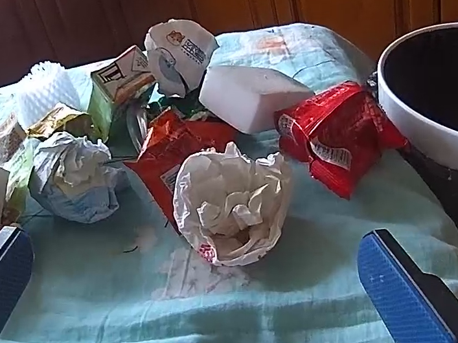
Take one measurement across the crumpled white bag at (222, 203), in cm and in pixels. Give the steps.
Physical span ≈ 6.0 cm
Edge pixels: (173, 194), (285, 216)
Apparent span = √((285 - 173)² + (216 - 194)²) = 114 px
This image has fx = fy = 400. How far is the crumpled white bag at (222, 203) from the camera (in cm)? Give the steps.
Depth = focal length · physical span / apparent span = 400 · 6.0 / 114 = 21.1 cm
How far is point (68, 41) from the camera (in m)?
1.597
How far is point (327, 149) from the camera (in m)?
0.220
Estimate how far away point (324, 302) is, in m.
0.164
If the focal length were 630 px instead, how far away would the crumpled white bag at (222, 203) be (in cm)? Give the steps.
Depth = focal length · physical span / apparent span = 630 · 6.0 / 114 = 33.2 cm
